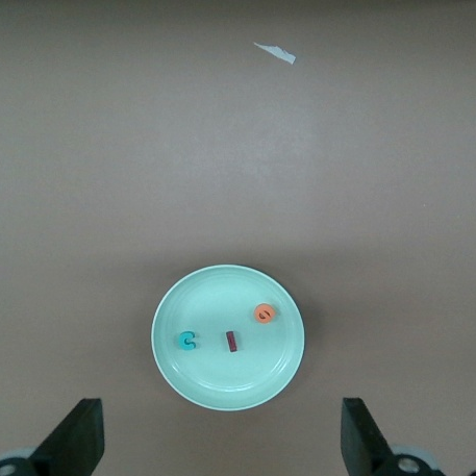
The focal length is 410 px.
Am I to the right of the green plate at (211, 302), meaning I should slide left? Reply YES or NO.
YES
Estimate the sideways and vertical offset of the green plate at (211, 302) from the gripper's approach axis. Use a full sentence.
The alignment correction needed for the green plate at (211, 302) in gripper coordinates is 1.5 in to the left and 1.3 in down.
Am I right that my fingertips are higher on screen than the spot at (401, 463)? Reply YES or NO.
YES.
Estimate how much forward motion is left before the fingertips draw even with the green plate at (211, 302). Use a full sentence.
The along-axis distance from the fingertips to the green plate at (211, 302) works out to 14.5 in.
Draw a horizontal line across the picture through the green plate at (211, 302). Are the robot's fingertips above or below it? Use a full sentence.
The robot's fingertips appear below the green plate at (211, 302) in the picture.
